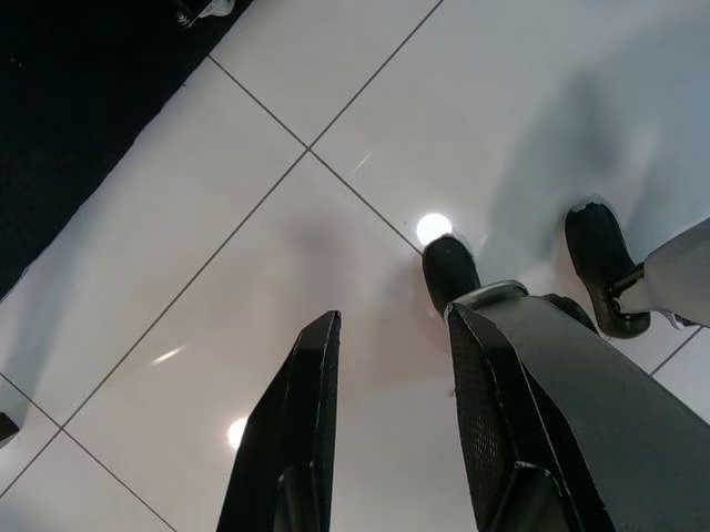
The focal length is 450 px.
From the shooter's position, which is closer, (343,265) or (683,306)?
(683,306)

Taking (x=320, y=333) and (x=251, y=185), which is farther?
(x=251, y=185)

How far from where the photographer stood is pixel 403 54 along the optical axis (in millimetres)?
604

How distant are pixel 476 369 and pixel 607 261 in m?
0.583

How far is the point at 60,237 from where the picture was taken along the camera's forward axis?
2.189 ft

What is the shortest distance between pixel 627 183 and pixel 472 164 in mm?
215

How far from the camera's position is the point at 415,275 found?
0.640 meters

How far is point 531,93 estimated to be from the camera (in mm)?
598

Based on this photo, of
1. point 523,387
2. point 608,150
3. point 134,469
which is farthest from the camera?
point 134,469

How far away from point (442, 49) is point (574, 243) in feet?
1.045

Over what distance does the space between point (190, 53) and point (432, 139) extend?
352mm

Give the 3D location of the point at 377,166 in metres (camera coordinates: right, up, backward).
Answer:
(0.030, 0.141, -0.623)

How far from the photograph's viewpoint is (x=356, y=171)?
0.626 meters

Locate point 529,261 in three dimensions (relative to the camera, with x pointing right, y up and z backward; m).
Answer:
(0.243, 0.010, -0.626)

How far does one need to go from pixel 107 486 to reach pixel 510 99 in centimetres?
85.5

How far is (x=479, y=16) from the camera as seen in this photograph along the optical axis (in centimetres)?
59.2

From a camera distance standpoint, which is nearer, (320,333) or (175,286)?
(320,333)

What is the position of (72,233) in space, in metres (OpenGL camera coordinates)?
(-0.423, 0.052, -0.665)

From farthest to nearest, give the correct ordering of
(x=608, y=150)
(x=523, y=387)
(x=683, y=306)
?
(x=608, y=150)
(x=683, y=306)
(x=523, y=387)

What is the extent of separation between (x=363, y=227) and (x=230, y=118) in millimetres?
242

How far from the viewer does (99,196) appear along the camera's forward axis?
0.653m

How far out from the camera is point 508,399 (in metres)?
0.077

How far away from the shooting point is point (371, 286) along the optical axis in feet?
2.115
